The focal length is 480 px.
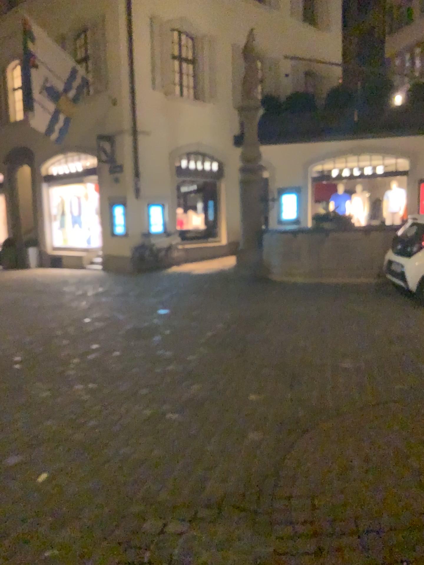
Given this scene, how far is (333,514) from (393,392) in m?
1.76

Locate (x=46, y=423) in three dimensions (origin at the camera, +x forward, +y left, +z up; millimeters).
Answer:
(3537, 1220, -1093)

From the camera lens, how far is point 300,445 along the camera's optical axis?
10.2 feet

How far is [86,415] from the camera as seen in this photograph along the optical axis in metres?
3.66

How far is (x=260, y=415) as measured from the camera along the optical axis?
361 cm

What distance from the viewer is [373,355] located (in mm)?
4918

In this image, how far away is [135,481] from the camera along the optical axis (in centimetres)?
276

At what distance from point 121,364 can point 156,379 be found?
0.60 metres

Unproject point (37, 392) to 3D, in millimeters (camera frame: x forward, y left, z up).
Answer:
(4152, 1509, -1014)

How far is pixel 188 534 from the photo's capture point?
2.32 metres

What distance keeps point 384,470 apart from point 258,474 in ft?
2.40

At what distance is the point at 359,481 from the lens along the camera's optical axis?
2688 mm

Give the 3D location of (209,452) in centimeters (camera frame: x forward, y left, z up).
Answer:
(307, 1, -113)

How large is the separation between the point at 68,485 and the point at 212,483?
2.70 ft

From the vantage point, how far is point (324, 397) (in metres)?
3.91

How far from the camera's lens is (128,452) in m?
3.08
